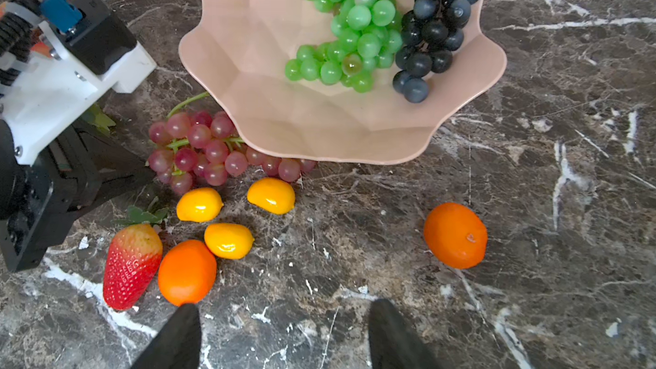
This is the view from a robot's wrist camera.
Question: If you subtract the horizontal image position of the tangerine seen at (456, 232) from that of the long strawberry seen at (136, 246), measured from the left edge, is the result positive?
Answer: no

Question: Is the long strawberry seen at (136, 246) the wrong answer to 'which is more to the left in this image, the long strawberry seen at (136, 246) or the tangerine seen at (456, 232)?'
Answer: no

